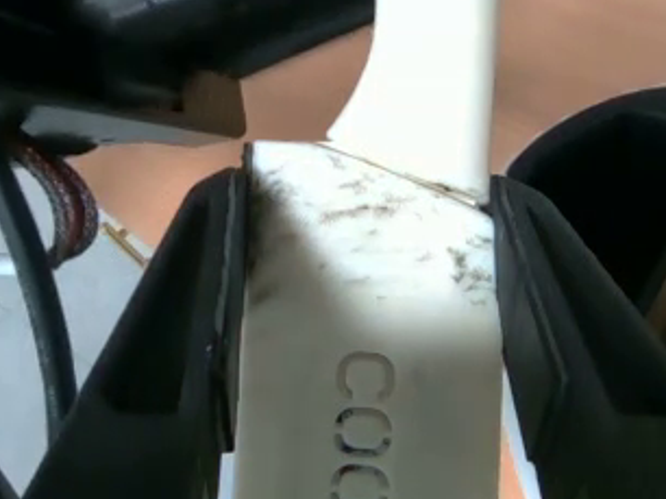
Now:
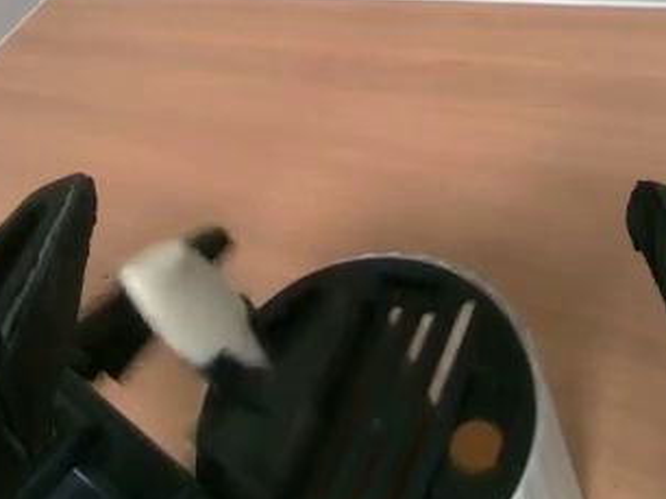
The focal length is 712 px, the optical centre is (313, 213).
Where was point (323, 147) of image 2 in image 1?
out of view
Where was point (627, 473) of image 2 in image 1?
out of view
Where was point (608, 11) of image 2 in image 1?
out of view
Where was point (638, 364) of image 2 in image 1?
out of view
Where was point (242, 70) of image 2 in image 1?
out of view
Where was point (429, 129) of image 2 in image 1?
out of view
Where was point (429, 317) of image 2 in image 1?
out of view
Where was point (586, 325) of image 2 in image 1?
out of view
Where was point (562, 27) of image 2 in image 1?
out of view
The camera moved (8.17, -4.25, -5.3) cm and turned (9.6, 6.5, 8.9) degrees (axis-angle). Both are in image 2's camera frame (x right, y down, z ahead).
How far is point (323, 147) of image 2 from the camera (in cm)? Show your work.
Same point in image 1: out of view, so can't triangulate
Estimated depth ≈ 73.2 cm
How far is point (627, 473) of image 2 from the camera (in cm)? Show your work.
Same point in image 1: out of view, so can't triangulate
Estimated depth ≈ 43.7 cm
